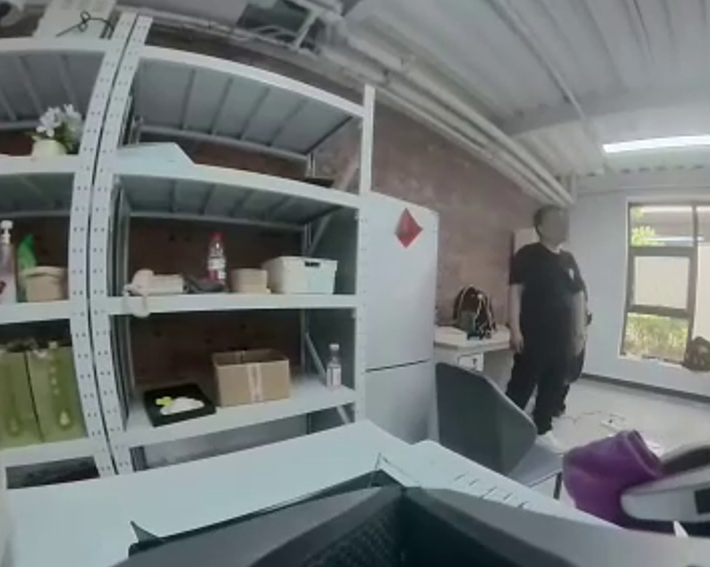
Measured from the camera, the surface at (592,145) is 2.9 meters away.
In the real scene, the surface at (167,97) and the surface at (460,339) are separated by 2.2 meters, point to point.
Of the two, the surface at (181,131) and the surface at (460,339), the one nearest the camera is the surface at (181,131).
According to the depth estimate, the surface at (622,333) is 3.3 meters from the camera.
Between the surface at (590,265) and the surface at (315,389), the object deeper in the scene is the surface at (590,265).
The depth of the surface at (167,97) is 1.2 meters.
